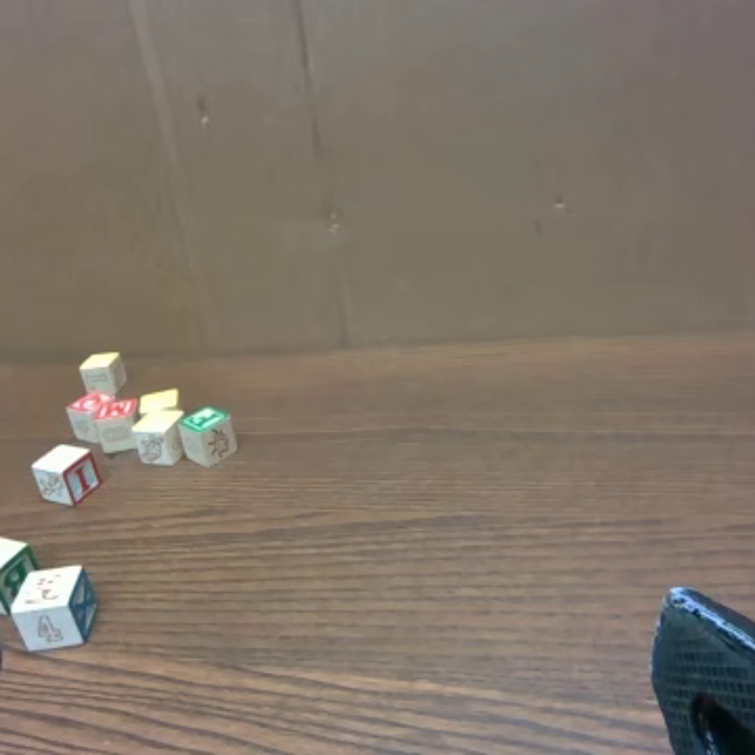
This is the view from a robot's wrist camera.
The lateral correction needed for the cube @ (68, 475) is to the left.
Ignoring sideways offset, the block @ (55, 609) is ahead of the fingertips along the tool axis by 19.0 cm.
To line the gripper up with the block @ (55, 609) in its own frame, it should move 13.6 cm left and 17.9 cm down.
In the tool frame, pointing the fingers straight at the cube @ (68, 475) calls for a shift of 17.7 cm left and 18.7 cm down.
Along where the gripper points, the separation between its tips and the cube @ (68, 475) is 32.6 cm.
